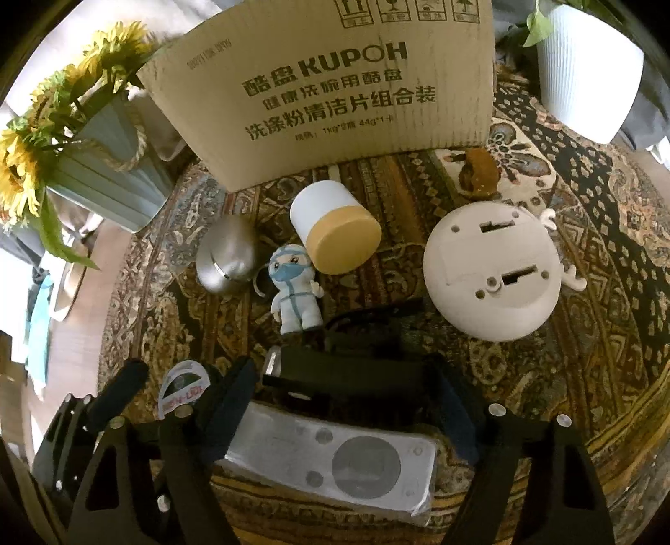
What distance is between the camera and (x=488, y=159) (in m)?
0.15

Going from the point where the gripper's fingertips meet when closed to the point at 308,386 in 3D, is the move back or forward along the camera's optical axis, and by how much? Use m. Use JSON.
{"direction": "back", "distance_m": 0.025}

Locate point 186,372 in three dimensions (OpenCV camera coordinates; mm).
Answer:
(-82, 45, 116)

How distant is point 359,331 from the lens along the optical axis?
121 millimetres

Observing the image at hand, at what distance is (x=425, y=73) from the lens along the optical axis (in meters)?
0.11

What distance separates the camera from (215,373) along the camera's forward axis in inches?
5.56

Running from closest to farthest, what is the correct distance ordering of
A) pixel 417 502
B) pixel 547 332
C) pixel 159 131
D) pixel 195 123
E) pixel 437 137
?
1. pixel 417 502
2. pixel 547 332
3. pixel 195 123
4. pixel 437 137
5. pixel 159 131

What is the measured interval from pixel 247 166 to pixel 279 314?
5.06 inches

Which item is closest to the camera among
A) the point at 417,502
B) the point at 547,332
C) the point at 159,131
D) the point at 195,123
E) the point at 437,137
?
the point at 417,502

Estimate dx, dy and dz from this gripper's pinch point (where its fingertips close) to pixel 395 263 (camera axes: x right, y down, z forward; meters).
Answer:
(0.031, -0.051, 0.015)

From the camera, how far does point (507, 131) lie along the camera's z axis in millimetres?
167

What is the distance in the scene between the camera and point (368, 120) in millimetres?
149

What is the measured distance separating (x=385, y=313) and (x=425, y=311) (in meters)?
0.02

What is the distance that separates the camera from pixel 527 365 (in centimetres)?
10.0

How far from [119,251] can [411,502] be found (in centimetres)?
41.5

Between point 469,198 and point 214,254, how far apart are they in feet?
0.55

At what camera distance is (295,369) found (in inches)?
4.24

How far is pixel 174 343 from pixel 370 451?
0.16 metres

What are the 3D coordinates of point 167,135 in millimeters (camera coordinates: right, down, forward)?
(-274, -244, 290)

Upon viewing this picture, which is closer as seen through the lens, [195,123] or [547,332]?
[547,332]

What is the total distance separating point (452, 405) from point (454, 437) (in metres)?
0.01

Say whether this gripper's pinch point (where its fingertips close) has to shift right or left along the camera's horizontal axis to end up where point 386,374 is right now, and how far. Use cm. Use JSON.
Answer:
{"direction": "right", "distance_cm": 1.8}

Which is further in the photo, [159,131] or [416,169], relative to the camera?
[159,131]

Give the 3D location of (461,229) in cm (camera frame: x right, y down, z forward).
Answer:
(5.6, -2.7, 10.7)

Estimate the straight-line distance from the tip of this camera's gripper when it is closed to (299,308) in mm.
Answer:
34

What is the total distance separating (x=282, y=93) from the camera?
126 mm
